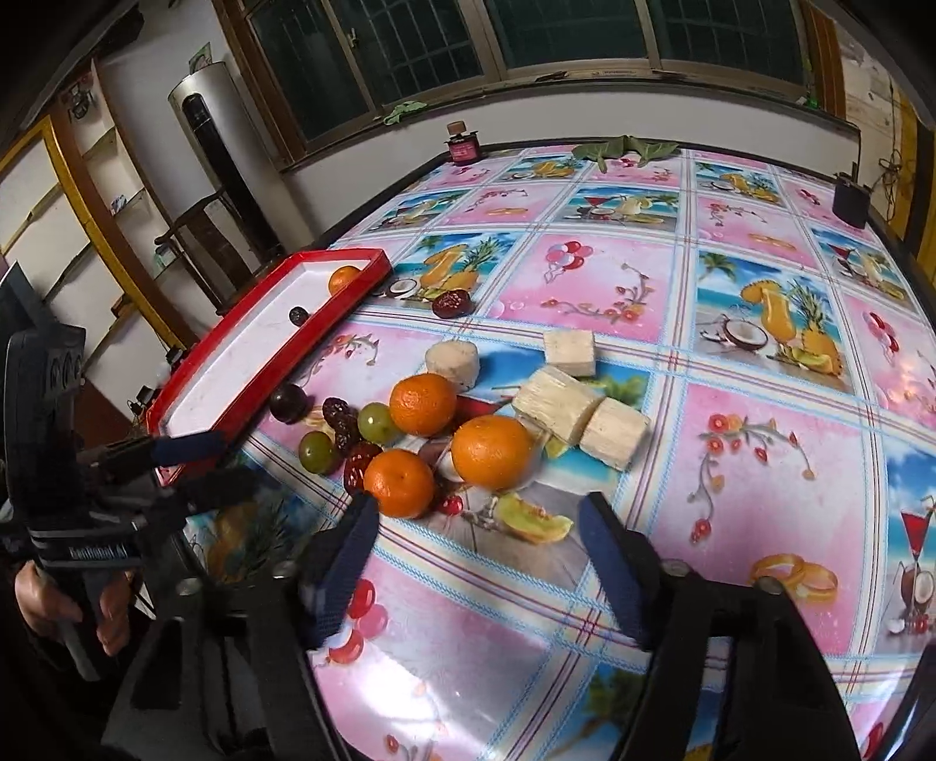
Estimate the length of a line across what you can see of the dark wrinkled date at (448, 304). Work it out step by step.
Actual size ≈ 3.0 cm
Opposite edges: (432, 308), (471, 299)
Size in the image = √((471 − 432)² + (308 − 299)²) = 40 px
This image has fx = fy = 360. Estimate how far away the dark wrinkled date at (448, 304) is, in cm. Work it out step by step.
Distance from the camera = focal length × actual size ÷ size in the image = 360 × 3.0 ÷ 40 = 27.0 cm
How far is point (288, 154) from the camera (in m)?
1.487
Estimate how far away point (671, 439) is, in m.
0.160
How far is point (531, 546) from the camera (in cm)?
14.9
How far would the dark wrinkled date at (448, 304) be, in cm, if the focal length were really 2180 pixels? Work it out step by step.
Distance from the camera = focal length × actual size ÷ size in the image = 2180 × 3.0 ÷ 40 = 163.5 cm
